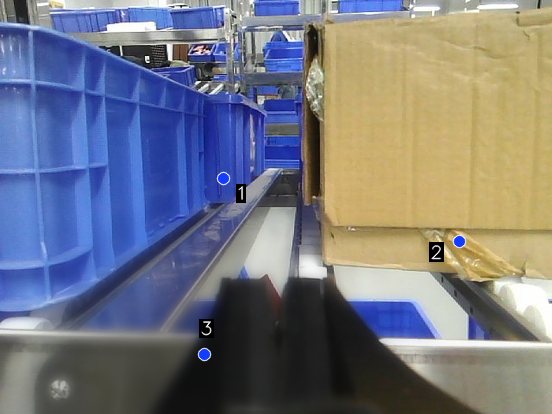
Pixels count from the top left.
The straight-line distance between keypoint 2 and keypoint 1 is 41.7 centimeters.
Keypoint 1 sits 67.3 centimeters from the camera.
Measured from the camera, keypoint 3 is 8.3 centimeters away.
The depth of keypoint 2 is 32.6 centimeters.
